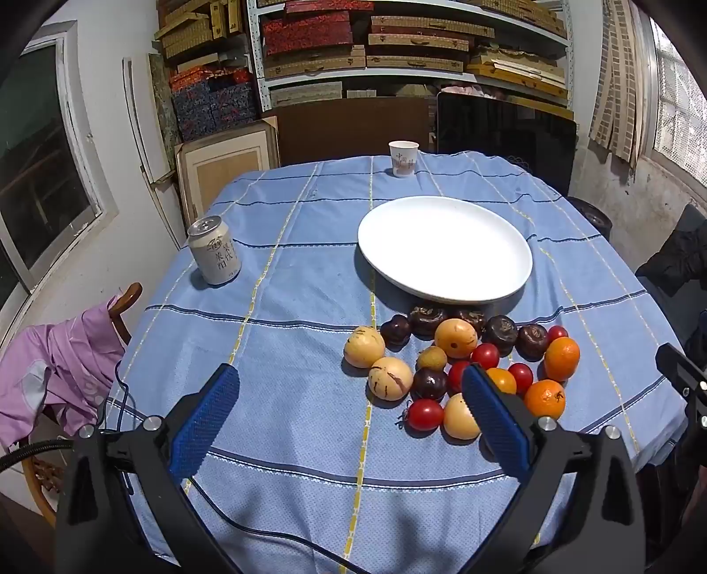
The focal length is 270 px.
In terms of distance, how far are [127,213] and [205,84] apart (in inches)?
34.58

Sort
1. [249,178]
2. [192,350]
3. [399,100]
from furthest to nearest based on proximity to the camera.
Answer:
[399,100] > [249,178] > [192,350]

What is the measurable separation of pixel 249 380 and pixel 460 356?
0.218 meters

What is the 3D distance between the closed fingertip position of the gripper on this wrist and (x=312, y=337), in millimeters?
174

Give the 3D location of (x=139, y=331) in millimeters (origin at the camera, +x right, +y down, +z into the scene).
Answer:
(-310, 60, 312)

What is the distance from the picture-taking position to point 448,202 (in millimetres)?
449

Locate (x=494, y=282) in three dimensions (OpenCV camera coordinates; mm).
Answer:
(197, -12, 333)

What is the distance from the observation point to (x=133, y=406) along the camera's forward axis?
22.7cm

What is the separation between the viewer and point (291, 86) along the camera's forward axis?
1.149 metres

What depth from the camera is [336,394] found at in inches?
9.80

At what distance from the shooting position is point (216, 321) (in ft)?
1.066

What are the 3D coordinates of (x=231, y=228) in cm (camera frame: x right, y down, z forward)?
(-23.1, -12.3, 48.7)

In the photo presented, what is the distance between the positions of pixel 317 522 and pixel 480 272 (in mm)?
353

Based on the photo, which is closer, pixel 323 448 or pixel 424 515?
pixel 424 515

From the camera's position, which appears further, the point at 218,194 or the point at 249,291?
the point at 218,194

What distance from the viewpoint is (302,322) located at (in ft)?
1.037

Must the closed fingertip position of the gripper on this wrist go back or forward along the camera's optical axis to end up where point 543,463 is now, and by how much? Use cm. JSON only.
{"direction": "back", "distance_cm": 8.5}

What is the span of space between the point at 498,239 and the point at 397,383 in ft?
1.023

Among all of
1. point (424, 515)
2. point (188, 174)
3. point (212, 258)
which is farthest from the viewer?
point (188, 174)

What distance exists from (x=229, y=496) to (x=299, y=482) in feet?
0.221

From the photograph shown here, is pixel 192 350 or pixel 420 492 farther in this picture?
pixel 192 350

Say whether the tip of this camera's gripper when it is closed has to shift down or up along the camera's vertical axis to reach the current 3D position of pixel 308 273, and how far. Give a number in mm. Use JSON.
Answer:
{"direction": "up", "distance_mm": 60}

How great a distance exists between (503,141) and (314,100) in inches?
42.45

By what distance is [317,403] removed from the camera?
24.2 centimetres

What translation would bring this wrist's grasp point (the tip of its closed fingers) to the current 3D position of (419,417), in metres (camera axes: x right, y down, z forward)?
(0.058, 0.070, 0.073)

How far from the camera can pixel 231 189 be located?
25.43 inches

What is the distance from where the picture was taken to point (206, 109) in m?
1.196
